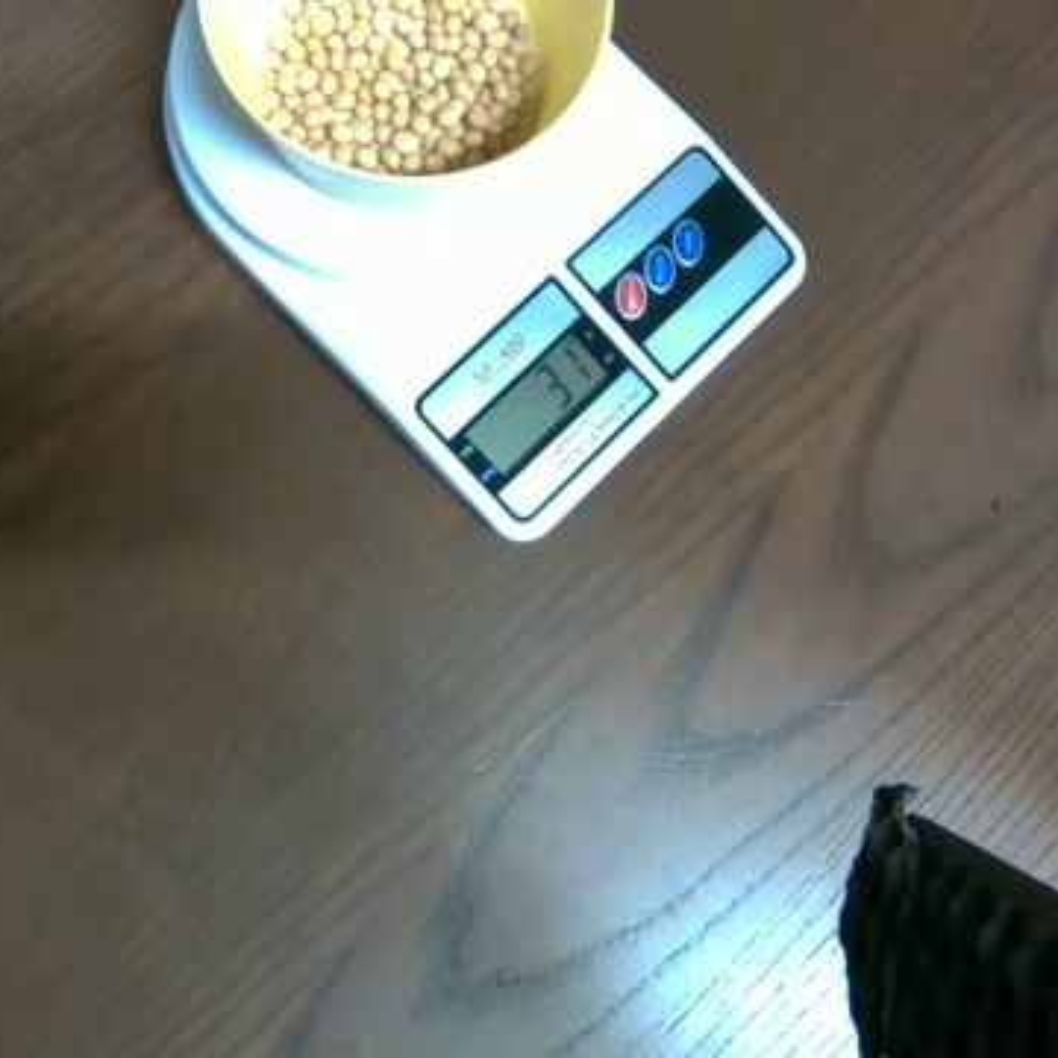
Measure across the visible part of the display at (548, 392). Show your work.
Actual size ≈ 5.3 cm
Endpoints: (482, 454), (592, 352)
Apparent size = √((592 − 482)² + (454 − 352)²) = 150 px
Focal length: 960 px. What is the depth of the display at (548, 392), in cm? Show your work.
Depth = focal length × actual size / apparent size = 960 × 5.3 / 150 = 33.9 cm
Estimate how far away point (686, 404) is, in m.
0.35
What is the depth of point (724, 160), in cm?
34.0
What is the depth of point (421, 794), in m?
0.33
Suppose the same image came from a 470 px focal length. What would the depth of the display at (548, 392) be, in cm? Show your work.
Depth = focal length × actual size / apparent size = 470 × 5.3 / 150 = 16.6 cm
